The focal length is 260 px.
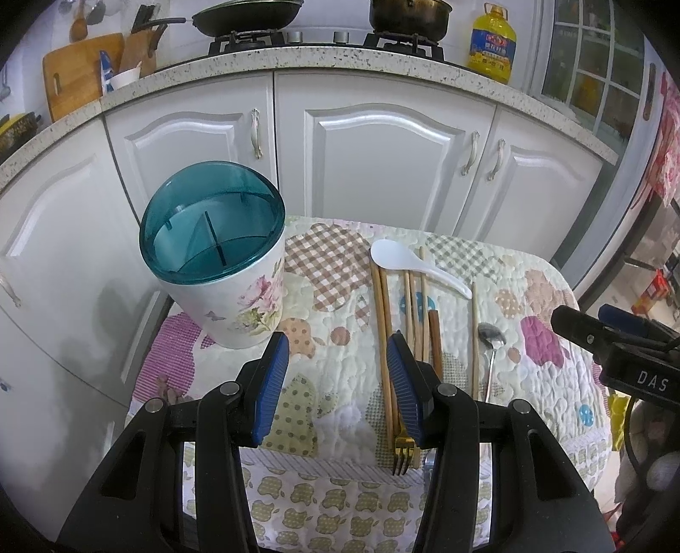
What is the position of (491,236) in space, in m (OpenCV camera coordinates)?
(0.434, -0.116, 0.637)

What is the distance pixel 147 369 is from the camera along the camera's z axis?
20.9cm

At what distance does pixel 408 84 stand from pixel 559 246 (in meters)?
0.721

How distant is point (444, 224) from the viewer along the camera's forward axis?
616 millimetres

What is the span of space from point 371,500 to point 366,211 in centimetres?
55.5

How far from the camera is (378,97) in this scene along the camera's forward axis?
1.295ft

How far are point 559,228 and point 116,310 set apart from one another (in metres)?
1.324

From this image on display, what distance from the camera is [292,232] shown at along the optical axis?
0.357 metres

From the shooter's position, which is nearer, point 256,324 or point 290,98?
point 256,324

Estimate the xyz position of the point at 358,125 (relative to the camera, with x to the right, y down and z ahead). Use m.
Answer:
(0.041, -0.293, 0.441)

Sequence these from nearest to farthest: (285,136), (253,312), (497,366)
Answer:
(253,312) < (497,366) < (285,136)

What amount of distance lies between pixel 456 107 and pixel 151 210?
20.60 inches

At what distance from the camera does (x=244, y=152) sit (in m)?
0.475

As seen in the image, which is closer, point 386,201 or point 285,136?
point 285,136

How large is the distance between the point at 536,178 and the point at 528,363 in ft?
1.673

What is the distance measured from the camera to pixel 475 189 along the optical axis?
20.89 inches

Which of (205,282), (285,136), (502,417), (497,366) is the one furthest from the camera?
(285,136)

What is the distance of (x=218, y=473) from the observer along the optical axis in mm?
44

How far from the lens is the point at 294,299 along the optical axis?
28.4 cm

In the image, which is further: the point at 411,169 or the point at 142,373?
the point at 411,169

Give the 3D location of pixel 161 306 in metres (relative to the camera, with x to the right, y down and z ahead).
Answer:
(-0.602, 0.096, 0.753)

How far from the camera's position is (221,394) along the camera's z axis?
0.238ft

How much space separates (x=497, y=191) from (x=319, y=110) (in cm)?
45.0
